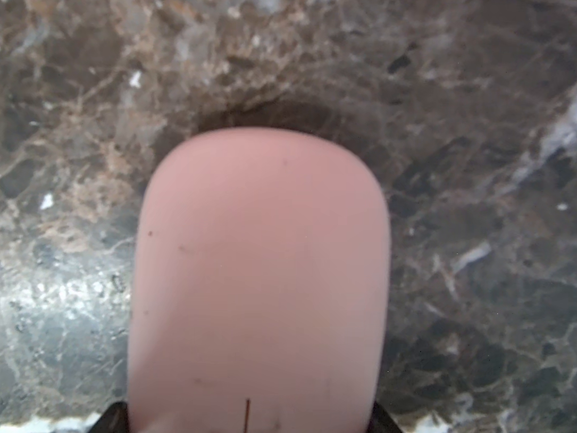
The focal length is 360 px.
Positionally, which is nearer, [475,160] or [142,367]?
[142,367]

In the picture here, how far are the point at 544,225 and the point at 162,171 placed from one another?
0.325 ft

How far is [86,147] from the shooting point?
3.25 inches

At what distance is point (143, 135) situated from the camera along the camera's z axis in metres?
0.084

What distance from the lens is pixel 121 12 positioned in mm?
77

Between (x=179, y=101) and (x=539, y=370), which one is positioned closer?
(x=179, y=101)

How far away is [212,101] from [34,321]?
7.6 centimetres

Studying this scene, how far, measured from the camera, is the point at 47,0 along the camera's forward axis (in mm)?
73

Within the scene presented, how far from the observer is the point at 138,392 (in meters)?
0.072

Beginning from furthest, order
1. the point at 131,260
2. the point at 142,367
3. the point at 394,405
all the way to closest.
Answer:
the point at 394,405 > the point at 131,260 > the point at 142,367

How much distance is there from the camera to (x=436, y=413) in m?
0.118

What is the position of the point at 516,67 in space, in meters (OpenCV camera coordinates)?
(0.053, -0.033, 0.093)

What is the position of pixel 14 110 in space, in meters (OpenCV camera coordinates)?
(-0.067, -0.024, 0.078)

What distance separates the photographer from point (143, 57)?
0.080 meters

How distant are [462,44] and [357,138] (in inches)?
1.19

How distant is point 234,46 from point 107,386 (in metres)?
0.096

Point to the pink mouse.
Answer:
(259, 283)

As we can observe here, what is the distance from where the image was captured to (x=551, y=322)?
113 mm
